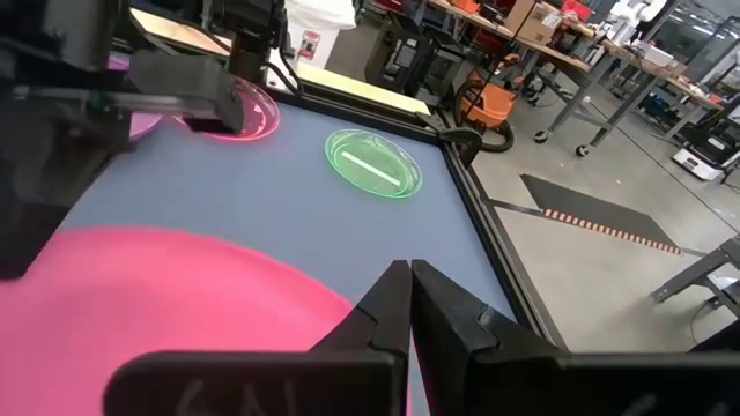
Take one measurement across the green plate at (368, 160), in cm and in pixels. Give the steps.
True span: about 15.6 cm
Edge pixels: (325, 144), (421, 183)
Span in the image = sqrt((421 - 325)^2 + (183 - 144)^2) = 104 px
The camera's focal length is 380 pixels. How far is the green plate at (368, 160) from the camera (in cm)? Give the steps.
Distance = focal length * true span / span in the image = 380 * 15.6 / 104 = 57.0 cm
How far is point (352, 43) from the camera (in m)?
3.214
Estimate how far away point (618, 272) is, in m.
2.267
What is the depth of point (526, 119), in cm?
363.8
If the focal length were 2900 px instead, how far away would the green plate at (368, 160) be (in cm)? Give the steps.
Distance = focal length * true span / span in the image = 2900 * 15.6 / 104 = 435.0 cm
